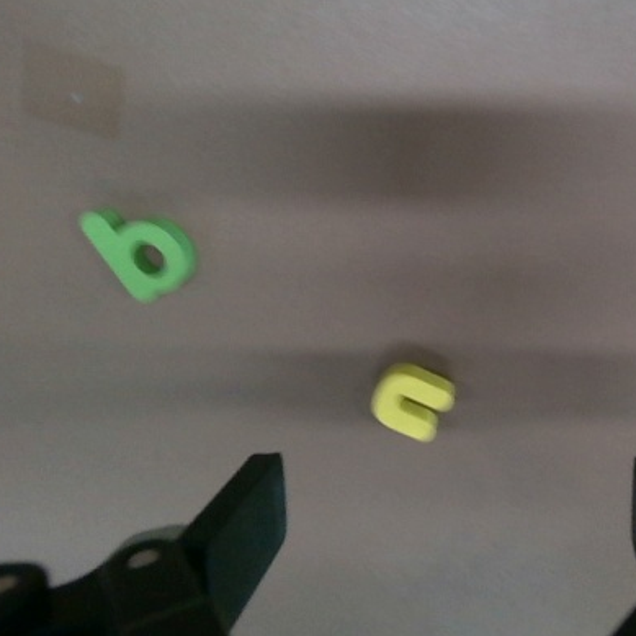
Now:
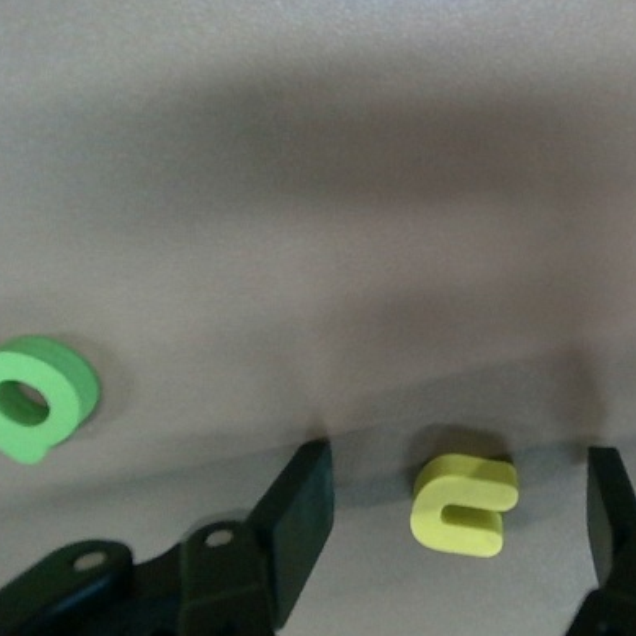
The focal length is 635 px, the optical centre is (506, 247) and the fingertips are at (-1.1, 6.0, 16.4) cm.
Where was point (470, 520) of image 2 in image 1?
[416, 412]
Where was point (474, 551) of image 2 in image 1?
[415, 435]
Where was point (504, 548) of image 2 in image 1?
[436, 437]
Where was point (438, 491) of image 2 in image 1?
[397, 384]
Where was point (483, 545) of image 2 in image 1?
[421, 432]
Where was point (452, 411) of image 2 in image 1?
[420, 334]
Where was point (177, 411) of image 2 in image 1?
[241, 292]
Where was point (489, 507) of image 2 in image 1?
[432, 406]
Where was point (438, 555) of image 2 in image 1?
[388, 430]
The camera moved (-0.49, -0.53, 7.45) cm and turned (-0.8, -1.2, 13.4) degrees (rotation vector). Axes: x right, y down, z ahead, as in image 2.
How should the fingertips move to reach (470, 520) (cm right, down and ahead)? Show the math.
In image 1: (416, 412)
Lens distortion: small
Without the rotation = (416, 412) rotated by (0.8, 1.2, -13.4) degrees = (469, 417)
Shift in y = 417 − 520 = -103 px
Pixels from centre = 417 − 247 = 170 px
Depth = (focal length × move down − pixels from centre × move ahead) ÷ shift = (635 × (-0.53) − 170 × 7.45) ÷ (-103) = (-336.55 − 1266.5) ÷ (-103) = -1603.05 ÷ (-103) = 15.6 cm
Right of the camera = (x − centre x) × depth ÷ focal length = (470 − 506) × 15.6 ÷ 635 = -0.9 cm
Down from the camera = (y − centre y) × depth ÷ focal length = (520 − 247) × 15.6 ÷ 635 = 6.7 cm
Offset = (right, down, depth) − fingertips = (-0.9, 6.7, 15.6) − (-1.1, 6.0, 16.4) = (0.2, 0.7, -0.8) cm
Between the fingers? yes
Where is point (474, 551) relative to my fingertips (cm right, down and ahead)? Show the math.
In image 1: (415, 435)
Lens distortion: small
Without the rotation = (415, 435) rotated by (0.8, 1.2, -13.4) degrees = (473, 439)
Shift in y = 439 − 551 = -112 px
Pixels from centre = 439 − 247 = 192 px
Depth = (focal length × move down − pixels from centre × move ahead) ÷ shift = (635 × (-0.53) − 192 × 7.45) ÷ (-112) = (-336.55 − 1430.4) ÷ (-112) = -1766.95 ÷ (-112) = 15.8 cm
Right of the camera = (x − centre x) × depth ÷ focal length = (474 − 506) × 15.8 ÷ 635 = -0.8 cm
Down from the camera = (y − centre y) × depth ÷ focal length = (551 − 247) × 15.8 ÷ 635 = 7.6 cm
Offset = (right, down, depth) − fingertips = (-0.8, 7.6, 15.8) − (-1.1, 6.0, 16.4) = (0.3, 1.6, -0.6) cm
Between the fingers? maybe
